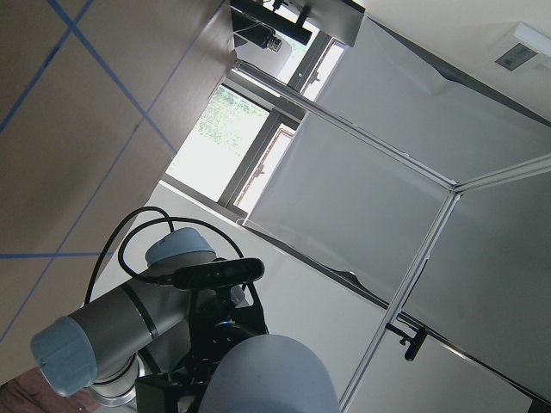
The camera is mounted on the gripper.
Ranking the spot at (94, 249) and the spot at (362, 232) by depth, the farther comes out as the spot at (362, 232).
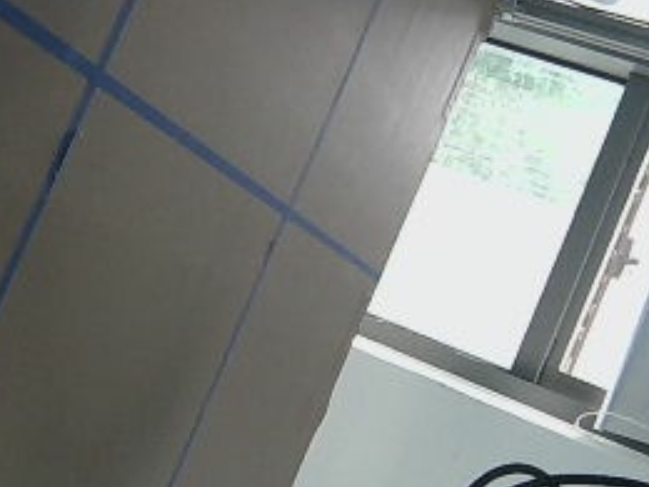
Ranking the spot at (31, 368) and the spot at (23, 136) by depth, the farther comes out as the spot at (31, 368).
